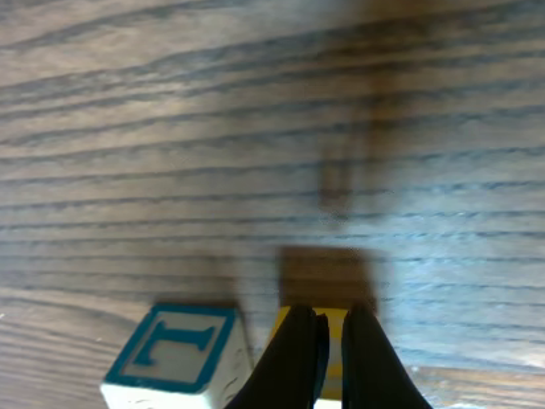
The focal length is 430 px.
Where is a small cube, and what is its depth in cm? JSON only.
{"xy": [183, 364], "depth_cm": 11.6}
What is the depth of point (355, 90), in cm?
9.6
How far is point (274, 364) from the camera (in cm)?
6.9
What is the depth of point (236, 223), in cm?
11.8
